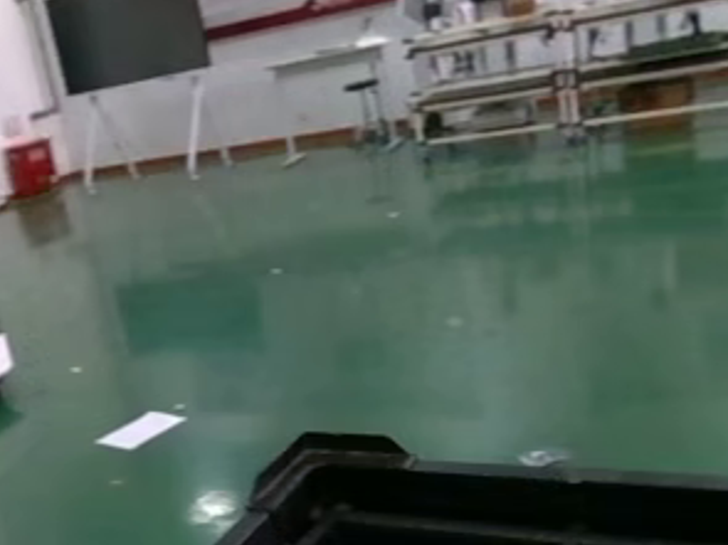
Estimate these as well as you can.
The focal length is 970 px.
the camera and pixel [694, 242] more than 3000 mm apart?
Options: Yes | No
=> Yes
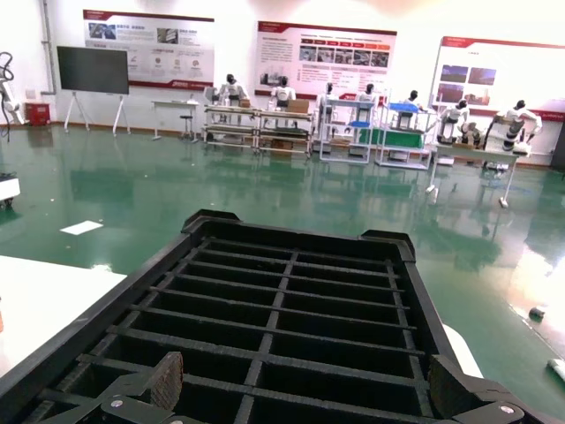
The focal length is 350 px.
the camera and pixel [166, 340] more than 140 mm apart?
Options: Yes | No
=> Yes
